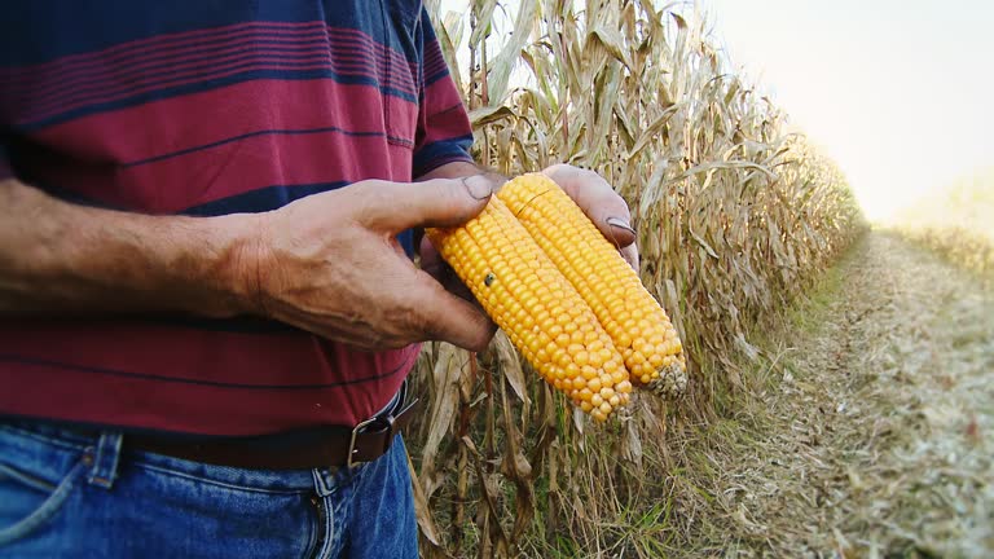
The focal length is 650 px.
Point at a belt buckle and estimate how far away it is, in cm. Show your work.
Location: (386, 425)
Edges: (346, 460), (417, 399)
Size in the image = sqrt((417 - 346)^2 + (460 - 399)^2) = 94 px
Physical size: about 6.8 cm
Distance from the camera = focal length * physical size / size in the image = 650 * 6.8 / 94 = 47.0 cm
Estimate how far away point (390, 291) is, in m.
0.356
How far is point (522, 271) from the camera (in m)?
0.395
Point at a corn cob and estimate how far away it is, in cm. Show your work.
Location: (601, 282)
Edges: (520, 176), (684, 388)
Size in the image = sqrt((684 - 520)^2 + (388 - 176)^2) = 268 px
Physical size: about 17.1 cm
Distance from the camera = focal length * physical size / size in the image = 650 * 17.1 / 268 = 41.5 cm
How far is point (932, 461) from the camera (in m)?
0.159
